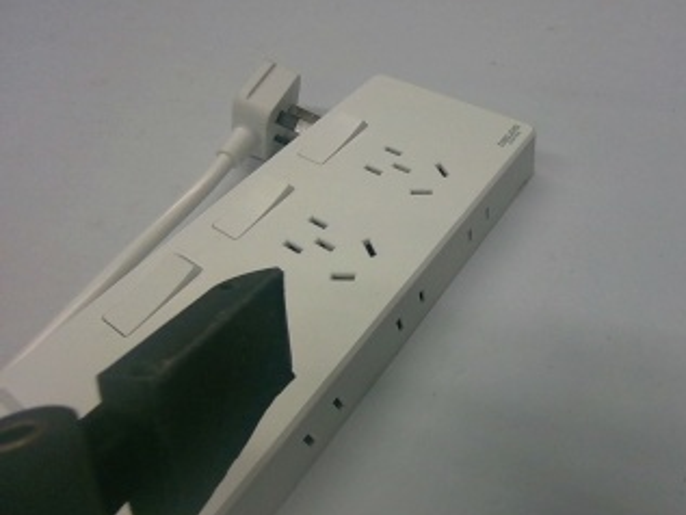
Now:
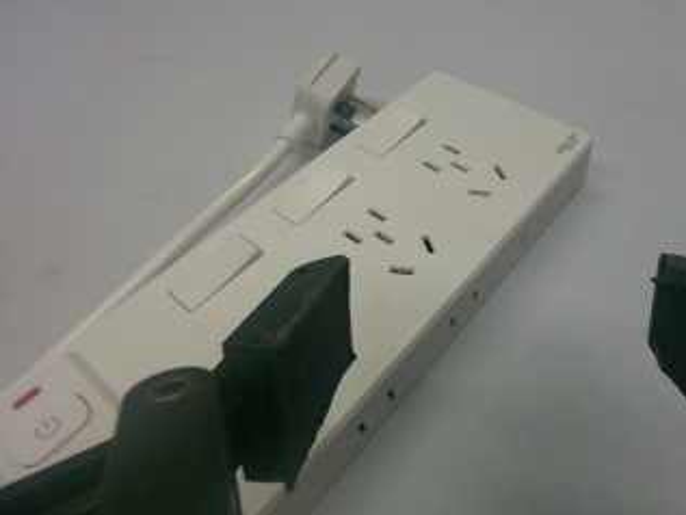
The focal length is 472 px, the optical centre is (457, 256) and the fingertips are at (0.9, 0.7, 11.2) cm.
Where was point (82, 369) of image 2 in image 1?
[8, 404]
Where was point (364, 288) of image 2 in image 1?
[304, 299]
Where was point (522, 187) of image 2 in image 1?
[464, 183]
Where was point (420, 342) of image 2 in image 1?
[363, 349]
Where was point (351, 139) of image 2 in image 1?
[291, 148]
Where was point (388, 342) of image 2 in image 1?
[328, 355]
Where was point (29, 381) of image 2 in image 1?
out of view
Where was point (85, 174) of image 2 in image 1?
[24, 205]
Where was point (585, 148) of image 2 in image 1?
[527, 139]
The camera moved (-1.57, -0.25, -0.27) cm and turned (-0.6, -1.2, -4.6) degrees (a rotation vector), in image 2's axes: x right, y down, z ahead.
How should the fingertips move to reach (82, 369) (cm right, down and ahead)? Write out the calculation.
Match in image 1: (8, 404)
Lens distortion: small
Corrected for the turn = (8, 404) rotated by (0.6, 1.2, 4.6) degrees = (18, 361)
Shift in x = 18 - 82 = -64 px
Pixels from centre = 18 - 457 = -439 px
Depth = (focal length * move right - pixels from centre * move ahead) / shift = (472 * (-1.57) - (-439) * (-0.27)) / (-64) = (-741.04 - 118.53) / (-64) = -859.57 / (-64) = 13.4 cm
Right of the camera: about -10.8 cm
Down from the camera: about 3.2 cm
From the fingertips = (right, down, depth) - fingertips = (-10.8, 3.2, 13.4) - (0.9, 0.7, 11.2) = (-11.7, 2.5, 2.2) cm
Between the fingers? no
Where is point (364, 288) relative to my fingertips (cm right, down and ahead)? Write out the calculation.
Match in image 1: (304, 299)
Lens distortion: small
Corrected for the turn = (304, 299) rotated by (0.6, 1.2, 4.6) degrees = (312, 282)
Shift in x = 312 - 364 = -52 px
Pixels from centre = 312 - 457 = -145 px
Depth = (focal length * move right - pixels from centre * move ahead) / shift = (472 * (-1.57) - (-145) * (-0.27)) / (-52) = (-741.04 - 39.15) / (-52) = -780.19 / (-52) = 15.0 cm
Right of the camera = (x - centre x) * depth / focal length = (364 - 457) * 15.0 / 472 = -3.0 cm
Down from the camera = (y - centre y) * depth / focal length = (288 - 256) * 15.0 / 472 = 1.0 cm
From the fingertips = (right, down, depth) - fingertips = (-3.0, 1.0, 15.0) - (0.9, 0.7, 11.2) = (-3.9, 0.3, 3.8) cm
Between the fingers? no
